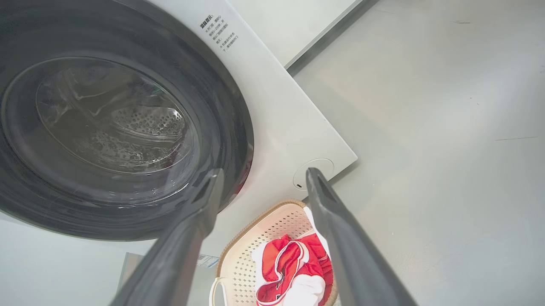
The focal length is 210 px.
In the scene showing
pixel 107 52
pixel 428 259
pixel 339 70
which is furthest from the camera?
pixel 339 70

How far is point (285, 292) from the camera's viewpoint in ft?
1.357

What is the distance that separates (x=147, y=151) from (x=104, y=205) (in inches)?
6.07

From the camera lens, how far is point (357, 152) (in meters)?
0.607

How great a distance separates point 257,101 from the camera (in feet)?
1.220

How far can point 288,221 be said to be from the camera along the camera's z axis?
0.509 metres

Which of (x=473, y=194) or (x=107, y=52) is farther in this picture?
(x=473, y=194)

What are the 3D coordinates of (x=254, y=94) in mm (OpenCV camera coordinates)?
(-32, -130, 362)

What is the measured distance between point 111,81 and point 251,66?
22.3 centimetres

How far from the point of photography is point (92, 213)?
0.436 m

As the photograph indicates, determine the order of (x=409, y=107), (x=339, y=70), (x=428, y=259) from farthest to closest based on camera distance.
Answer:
(x=339, y=70) > (x=409, y=107) > (x=428, y=259)

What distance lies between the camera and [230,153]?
1.333 ft

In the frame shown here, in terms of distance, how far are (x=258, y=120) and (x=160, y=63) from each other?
0.177 metres

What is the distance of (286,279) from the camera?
439mm

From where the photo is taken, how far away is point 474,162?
1.334 feet

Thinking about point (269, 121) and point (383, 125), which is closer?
point (269, 121)

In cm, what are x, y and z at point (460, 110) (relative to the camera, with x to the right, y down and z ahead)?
(43.2, -13.6, 47.1)

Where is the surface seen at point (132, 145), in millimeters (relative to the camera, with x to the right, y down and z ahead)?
(-281, -49, 418)

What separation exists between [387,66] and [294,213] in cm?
58.9

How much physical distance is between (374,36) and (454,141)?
57.9cm

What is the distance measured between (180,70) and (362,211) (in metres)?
0.479

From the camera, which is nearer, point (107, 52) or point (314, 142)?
point (107, 52)

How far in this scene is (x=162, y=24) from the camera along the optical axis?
0.261 metres
